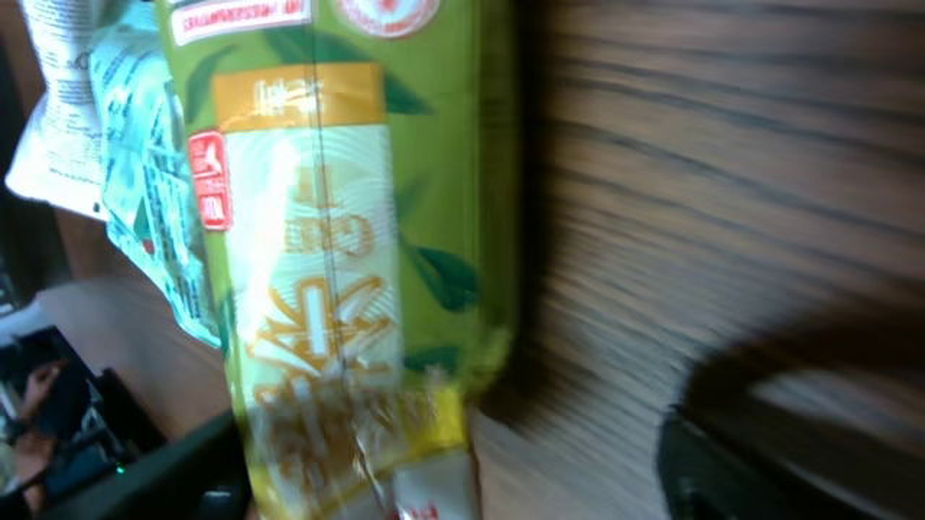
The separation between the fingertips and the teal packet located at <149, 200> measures 145 mm.
